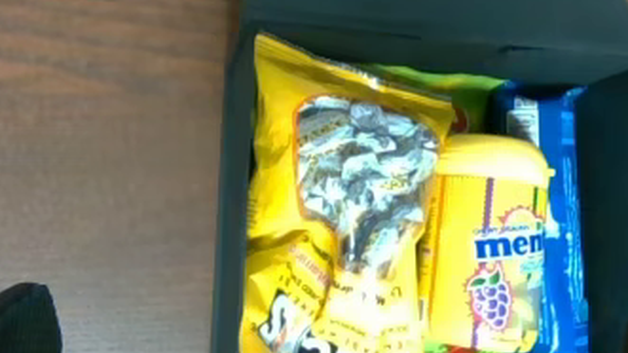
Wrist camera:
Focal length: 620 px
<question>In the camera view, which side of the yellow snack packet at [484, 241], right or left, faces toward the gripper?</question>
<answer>left</answer>
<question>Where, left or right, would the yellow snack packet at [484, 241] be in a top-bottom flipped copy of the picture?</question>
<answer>right</answer>
